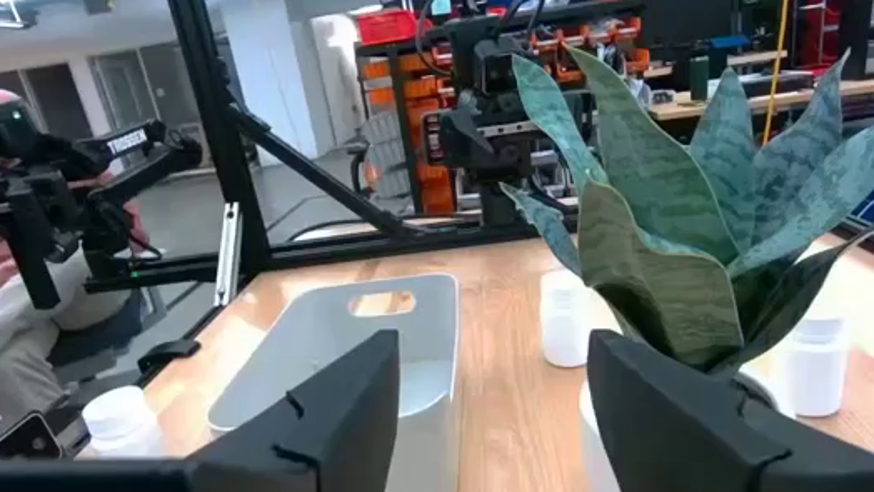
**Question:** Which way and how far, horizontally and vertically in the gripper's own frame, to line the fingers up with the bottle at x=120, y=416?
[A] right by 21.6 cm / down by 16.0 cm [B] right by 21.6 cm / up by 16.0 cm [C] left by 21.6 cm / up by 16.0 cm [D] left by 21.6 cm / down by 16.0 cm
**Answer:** D

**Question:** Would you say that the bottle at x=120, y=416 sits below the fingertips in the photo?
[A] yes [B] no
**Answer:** A

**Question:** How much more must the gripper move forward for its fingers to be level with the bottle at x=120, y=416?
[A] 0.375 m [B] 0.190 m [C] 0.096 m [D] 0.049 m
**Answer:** B

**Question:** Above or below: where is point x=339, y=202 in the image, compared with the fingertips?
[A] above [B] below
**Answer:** A

